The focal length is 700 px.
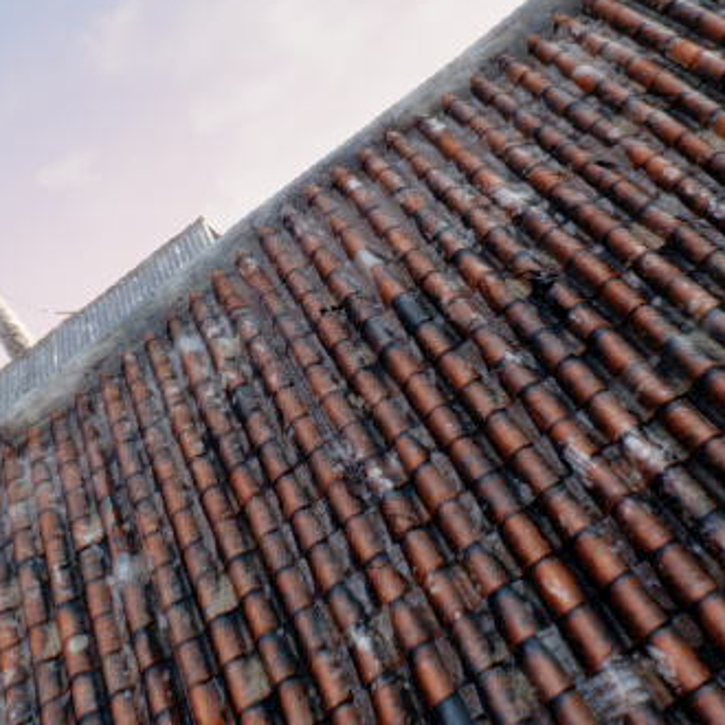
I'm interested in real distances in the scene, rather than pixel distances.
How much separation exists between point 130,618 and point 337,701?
1185 millimetres

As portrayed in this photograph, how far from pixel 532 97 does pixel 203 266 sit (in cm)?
226

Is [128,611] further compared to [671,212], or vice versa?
[128,611]

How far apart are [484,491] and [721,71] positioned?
243 cm

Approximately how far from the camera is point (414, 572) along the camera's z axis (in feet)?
10.7

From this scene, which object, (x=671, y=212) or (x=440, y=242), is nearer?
(x=671, y=212)

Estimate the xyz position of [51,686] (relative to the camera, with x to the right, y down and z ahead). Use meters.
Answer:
(-1.60, 1.61, 3.74)

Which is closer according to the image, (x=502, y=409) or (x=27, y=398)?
(x=502, y=409)

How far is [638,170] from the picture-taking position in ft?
11.8

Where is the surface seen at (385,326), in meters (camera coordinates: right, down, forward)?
(0.11, -0.21, 3.78)

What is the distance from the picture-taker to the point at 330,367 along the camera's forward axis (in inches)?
151

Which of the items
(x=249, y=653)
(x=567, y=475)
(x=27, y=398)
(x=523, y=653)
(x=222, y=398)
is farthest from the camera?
(x=27, y=398)

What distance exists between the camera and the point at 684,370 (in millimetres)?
3143

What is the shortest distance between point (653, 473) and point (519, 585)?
70 cm

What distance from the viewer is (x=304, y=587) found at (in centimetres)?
343

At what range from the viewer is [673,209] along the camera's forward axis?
11.3 ft

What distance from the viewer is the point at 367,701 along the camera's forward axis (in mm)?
3154

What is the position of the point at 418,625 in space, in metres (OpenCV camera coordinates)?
(0.21, 1.06, 3.17)

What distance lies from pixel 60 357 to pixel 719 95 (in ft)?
52.5

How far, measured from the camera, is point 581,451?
316 cm

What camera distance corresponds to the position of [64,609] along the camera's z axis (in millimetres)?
3861

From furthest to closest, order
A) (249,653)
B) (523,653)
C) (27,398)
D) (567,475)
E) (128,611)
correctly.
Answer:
(27,398) → (128,611) → (249,653) → (567,475) → (523,653)

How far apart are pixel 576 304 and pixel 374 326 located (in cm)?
101
